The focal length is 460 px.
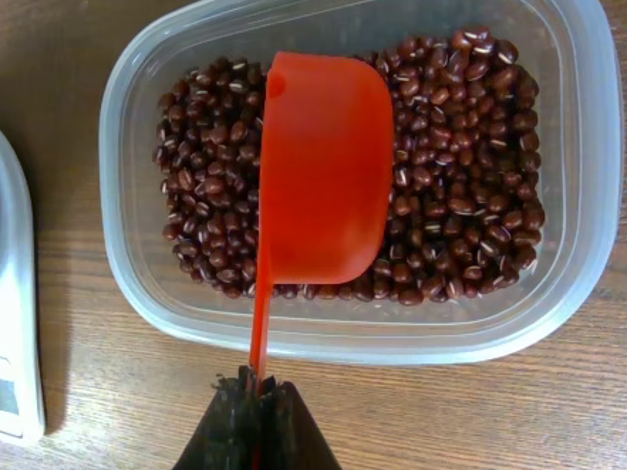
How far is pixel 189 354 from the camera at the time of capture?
24.7 centimetres

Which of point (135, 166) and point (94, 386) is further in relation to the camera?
point (94, 386)

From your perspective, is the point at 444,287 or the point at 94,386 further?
the point at 94,386

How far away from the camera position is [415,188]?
0.170 meters

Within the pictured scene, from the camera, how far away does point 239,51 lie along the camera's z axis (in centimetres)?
16.7

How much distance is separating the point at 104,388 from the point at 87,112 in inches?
6.64

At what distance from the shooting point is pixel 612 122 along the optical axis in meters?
0.113

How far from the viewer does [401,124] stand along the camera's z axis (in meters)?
0.170

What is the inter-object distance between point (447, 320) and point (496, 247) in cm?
3.1

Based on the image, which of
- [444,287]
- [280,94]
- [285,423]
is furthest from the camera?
[444,287]

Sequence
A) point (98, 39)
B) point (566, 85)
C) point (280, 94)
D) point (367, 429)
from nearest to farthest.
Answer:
point (280, 94), point (566, 85), point (367, 429), point (98, 39)

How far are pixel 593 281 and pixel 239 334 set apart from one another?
0.329 feet

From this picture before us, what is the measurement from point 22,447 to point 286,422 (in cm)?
32.5

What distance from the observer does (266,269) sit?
0.318 feet

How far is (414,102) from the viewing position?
0.169 meters

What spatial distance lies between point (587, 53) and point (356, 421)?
17.1 centimetres

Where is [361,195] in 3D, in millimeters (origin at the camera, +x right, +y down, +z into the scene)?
(10, -8, 100)

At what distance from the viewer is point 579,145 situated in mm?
117

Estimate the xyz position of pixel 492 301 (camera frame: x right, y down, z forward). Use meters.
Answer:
(0.054, 0.020, 0.145)

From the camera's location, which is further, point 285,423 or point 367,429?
point 367,429

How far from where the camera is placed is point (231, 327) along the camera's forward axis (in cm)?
15.4

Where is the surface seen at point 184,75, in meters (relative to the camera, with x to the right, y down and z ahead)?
(-0.050, -0.062, 0.175)

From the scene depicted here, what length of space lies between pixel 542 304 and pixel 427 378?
0.094 meters
